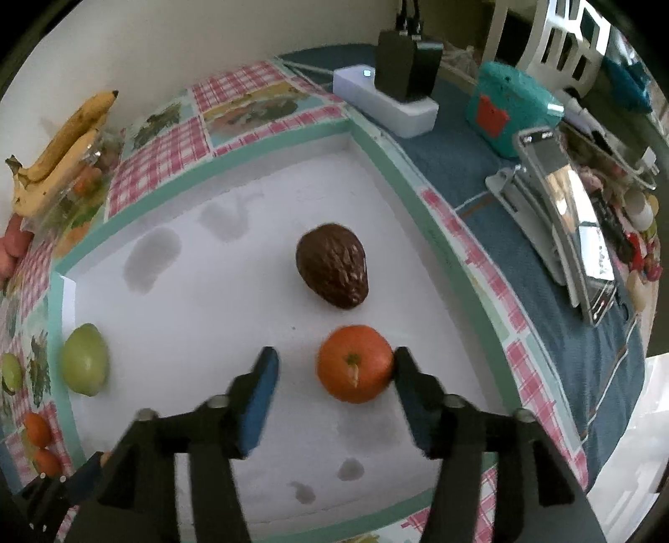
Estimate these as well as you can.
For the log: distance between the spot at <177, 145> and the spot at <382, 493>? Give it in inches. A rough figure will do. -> approx 13 in
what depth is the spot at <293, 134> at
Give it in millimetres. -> Roughly 158 mm.
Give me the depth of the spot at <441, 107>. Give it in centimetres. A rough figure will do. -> 23 cm.
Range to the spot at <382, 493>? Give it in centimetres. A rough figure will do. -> Somewhere near 11 cm.
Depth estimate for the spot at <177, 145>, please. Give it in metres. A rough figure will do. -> Roughly 0.20 m from the viewpoint.
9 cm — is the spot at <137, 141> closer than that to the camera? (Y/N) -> N
